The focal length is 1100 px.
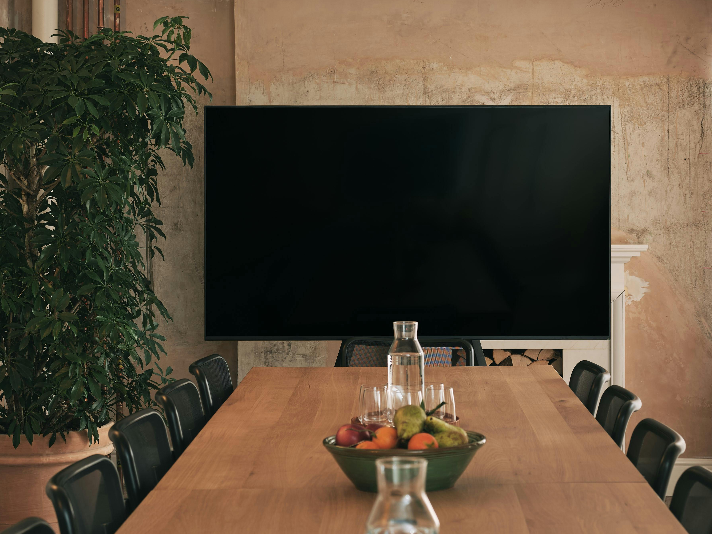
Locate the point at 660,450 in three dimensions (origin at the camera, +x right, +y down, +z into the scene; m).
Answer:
(0.76, 0.46, 2.73)

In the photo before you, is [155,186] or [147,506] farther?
[155,186]

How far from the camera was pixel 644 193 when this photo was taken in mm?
5595

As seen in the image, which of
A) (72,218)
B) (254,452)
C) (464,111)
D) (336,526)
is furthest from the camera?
(464,111)

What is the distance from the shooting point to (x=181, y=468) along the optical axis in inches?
103

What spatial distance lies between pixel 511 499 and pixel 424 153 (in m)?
3.35

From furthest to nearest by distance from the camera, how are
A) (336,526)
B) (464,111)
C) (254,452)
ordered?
(464,111) → (254,452) → (336,526)

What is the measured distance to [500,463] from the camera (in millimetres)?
2629

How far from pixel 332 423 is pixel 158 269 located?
9.15ft

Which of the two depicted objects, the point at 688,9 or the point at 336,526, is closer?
the point at 336,526

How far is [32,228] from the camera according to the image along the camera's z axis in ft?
14.7

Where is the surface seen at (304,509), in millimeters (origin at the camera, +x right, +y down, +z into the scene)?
(-104, 489, 2236)

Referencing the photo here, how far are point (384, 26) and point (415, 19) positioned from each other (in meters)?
0.16

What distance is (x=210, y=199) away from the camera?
5.52m

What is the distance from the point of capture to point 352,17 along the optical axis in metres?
5.63

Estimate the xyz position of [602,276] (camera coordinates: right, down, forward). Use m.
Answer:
(1.24, 0.05, 5.48)

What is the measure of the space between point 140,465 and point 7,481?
1.93m

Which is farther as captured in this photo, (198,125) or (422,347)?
(198,125)

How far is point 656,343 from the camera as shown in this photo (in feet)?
18.5

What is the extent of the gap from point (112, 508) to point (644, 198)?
380 cm

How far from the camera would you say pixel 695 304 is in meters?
5.61

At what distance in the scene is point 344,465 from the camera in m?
2.34

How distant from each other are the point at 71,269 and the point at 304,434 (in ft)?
5.88
